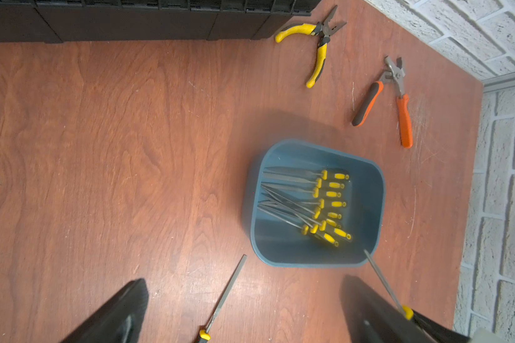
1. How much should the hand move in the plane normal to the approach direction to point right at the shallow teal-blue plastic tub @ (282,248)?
right: 5.8 centimetres, down: 16.8 centimetres
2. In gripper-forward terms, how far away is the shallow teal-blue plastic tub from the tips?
17.7 centimetres
